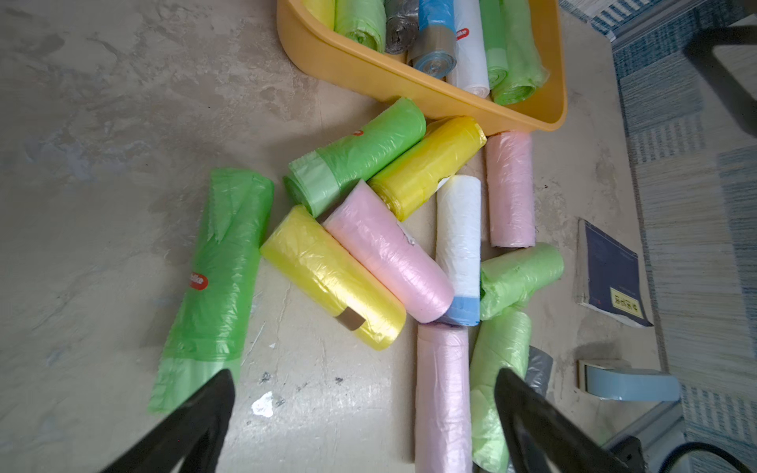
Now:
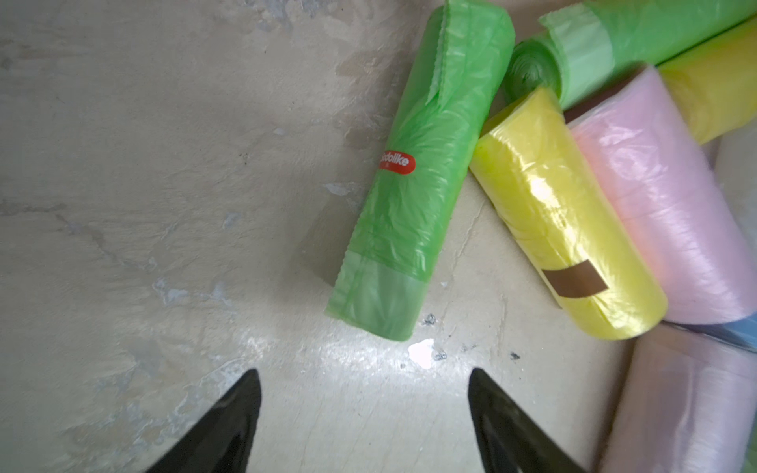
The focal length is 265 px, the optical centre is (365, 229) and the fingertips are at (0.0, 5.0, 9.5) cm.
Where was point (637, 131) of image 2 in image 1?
[358, 222]
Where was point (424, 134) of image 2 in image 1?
[211, 259]
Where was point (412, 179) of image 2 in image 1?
[207, 292]
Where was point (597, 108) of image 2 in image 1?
[334, 212]
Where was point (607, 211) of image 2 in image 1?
[358, 270]
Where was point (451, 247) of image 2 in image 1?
[272, 316]
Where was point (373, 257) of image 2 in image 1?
[184, 356]
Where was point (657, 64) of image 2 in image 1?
[367, 179]
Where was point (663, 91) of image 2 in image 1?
[371, 194]
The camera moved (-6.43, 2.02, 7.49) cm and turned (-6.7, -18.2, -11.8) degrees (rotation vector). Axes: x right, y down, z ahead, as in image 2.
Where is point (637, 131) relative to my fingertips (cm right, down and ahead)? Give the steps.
Same point in image 1: (358, 222)
Lens distortion: small
Corrected for the turn = (358, 222) rotated by (6.7, 18.2, 11.8) degrees = (449, 197)
Disparity in x = 449 - 637 = -188 px
Pixels from centre = 449 - 365 = 84 px
Depth = (focal length * move right - pixels from centre * move ahead) / disparity = (265 * (-6.43) - 84 * 7.49) / (-188) = (-1703.95 - 629.16) / (-188) = -2333.11 / (-188) = 12.4 cm
Right of the camera: about 12.8 cm
Down from the camera: about -4.3 cm
From the fingertips = (right, down, depth) - fingertips = (12.8, -4.3, 12.4) - (0.0, 5.0, 9.5) = (12.8, -9.3, 2.9) cm
Between the fingers? no
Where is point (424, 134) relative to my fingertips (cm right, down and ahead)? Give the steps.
Same point in image 1: (211, 259)
Lens distortion: small
Corrected for the turn = (211, 259) rotated by (6.7, 18.2, 11.8) degrees = (309, 206)
Disparity in x = 309 - 424 = -115 px
Pixels from centre = 309 - 365 = -56 px
Depth = (focal length * move right - pixels from centre * move ahead) / disparity = (265 * (-6.43) - (-56) * 7.49) / (-115) = (-1703.95 - (-419.44)) / (-115) = -1284.51 / (-115) = 11.2 cm
Right of the camera: about 2.4 cm
Down from the camera: about -3.7 cm
From the fingertips = (right, down, depth) - fingertips = (2.4, -3.7, 11.2) - (0.0, 5.0, 9.5) = (2.4, -8.7, 1.7) cm
Between the fingers? no
